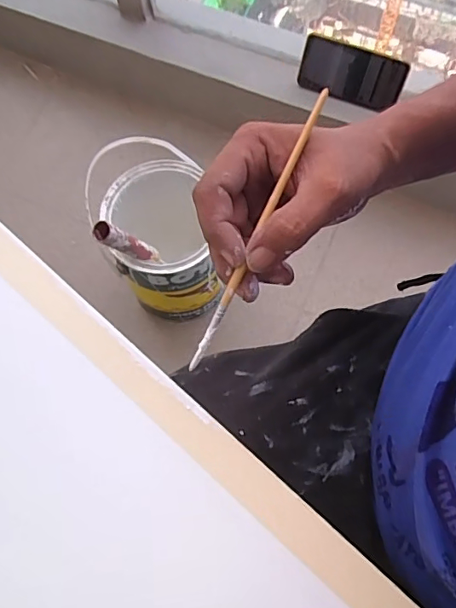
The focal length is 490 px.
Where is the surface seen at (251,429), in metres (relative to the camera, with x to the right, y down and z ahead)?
(0.016, 0.086, 0.329)

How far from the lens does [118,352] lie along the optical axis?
316 millimetres

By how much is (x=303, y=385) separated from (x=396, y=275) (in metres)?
0.542

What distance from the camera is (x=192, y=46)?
33.94 inches

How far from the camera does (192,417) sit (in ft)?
0.988

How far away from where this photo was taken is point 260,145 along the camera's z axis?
0.950ft

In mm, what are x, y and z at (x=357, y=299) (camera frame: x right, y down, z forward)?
(220, -4, 833)

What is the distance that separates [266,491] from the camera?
0.945ft

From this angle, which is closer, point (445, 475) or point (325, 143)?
point (445, 475)

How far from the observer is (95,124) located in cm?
96.7

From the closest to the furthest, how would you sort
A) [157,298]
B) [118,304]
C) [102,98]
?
[157,298] < [118,304] < [102,98]

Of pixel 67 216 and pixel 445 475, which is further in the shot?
pixel 67 216

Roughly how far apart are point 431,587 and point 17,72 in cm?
108.3

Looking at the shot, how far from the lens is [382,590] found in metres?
0.270

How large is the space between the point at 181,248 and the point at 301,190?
0.509 metres

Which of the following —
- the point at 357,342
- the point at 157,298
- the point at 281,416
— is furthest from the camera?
the point at 157,298

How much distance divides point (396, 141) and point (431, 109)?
3.5 centimetres

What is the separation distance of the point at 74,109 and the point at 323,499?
0.906 m

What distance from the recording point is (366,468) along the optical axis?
335 millimetres

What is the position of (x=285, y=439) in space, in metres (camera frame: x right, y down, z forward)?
(0.040, 0.094, 0.331)

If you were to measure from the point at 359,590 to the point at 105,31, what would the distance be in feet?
2.950

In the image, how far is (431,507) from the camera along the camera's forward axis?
26.4 centimetres

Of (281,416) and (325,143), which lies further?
(281,416)
